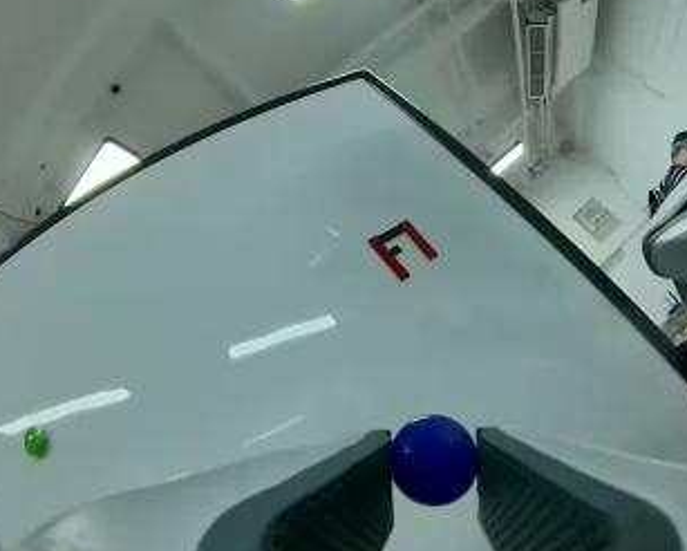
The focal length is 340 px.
Question: Estimate the camera's range to the little blue magnet located at (x=430, y=458). Measure in mm.
Answer: The image puts the little blue magnet located at (x=430, y=458) at a depth of 101mm.

Question: What depth does the camera see the surface at (x=379, y=202) at? Measure in mm.
Answer: The distance between the camera and the surface at (x=379, y=202) comes out to 355mm.

Question: Estimate the camera's range to the surface at (x=206, y=357). Measure in mm.
Answer: The distance between the camera and the surface at (x=206, y=357) comes out to 301mm.

Question: Which sits in front relative to the camera, the surface at (x=372, y=413) or the surface at (x=283, y=61)?
Answer: From the camera's viewpoint, the closer of the surface at (x=372, y=413) and the surface at (x=283, y=61) is the surface at (x=372, y=413).

